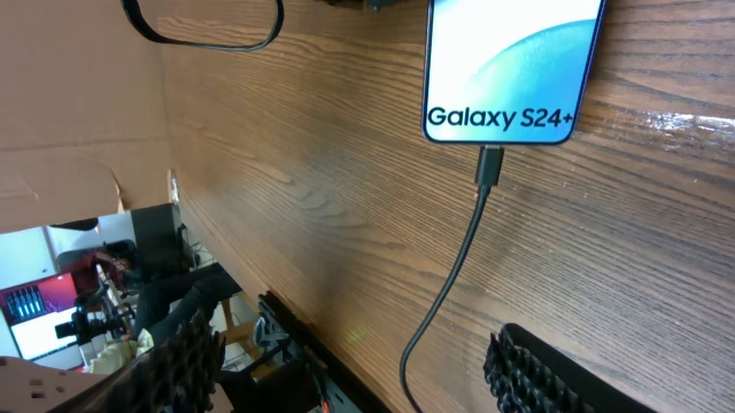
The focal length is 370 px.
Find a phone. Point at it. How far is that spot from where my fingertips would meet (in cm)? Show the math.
Where the fingertips would meet: pixel (363, 341), depth: about 9.5 cm
Phone: pixel (509, 46), depth: about 17.1 cm
Forward = object depth - fingertip depth = 17.1 - 9.5 = 7.6 cm
Right of the fingertips: about 6.7 cm
Down from the fingertips: about -10.8 cm
Total distance = sqrt(forward^2 + right^2 + down^2) = sqrt(7.6^2 + 6.7^2 + (-10.8)^2) = 14.8 cm
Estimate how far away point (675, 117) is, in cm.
17.9
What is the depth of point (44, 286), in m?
2.137
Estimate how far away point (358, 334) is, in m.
0.420
